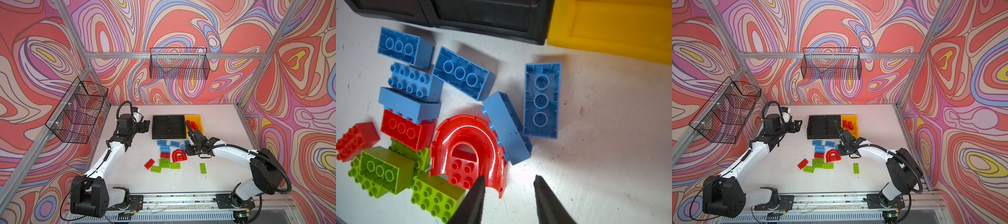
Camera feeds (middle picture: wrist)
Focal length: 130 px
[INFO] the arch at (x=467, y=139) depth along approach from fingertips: 5.3 cm
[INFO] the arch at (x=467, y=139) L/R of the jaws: left
